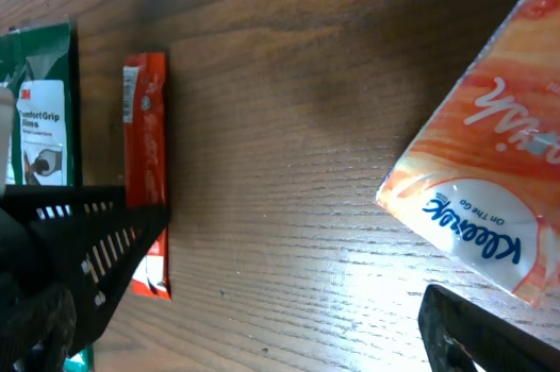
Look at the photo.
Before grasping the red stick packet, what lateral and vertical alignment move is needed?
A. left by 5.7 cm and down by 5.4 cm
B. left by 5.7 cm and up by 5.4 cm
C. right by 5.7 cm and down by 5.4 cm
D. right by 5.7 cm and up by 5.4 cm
B
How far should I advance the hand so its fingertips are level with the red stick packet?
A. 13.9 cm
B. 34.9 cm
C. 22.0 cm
A
